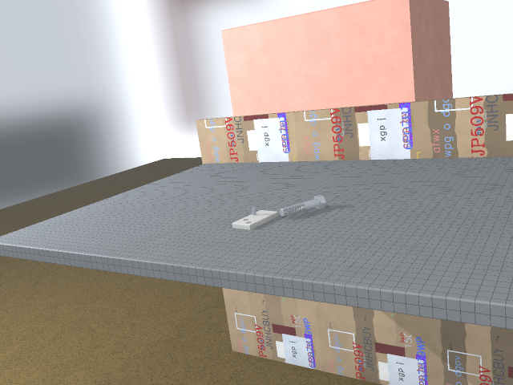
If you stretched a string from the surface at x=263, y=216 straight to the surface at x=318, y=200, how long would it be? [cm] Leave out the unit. 11.6
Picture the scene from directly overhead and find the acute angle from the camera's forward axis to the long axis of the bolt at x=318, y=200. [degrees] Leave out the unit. 63
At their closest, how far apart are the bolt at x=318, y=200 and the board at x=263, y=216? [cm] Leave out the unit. 1.3
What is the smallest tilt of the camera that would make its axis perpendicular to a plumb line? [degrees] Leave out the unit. 13
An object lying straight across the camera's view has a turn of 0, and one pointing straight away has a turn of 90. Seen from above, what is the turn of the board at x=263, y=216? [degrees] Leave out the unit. 50
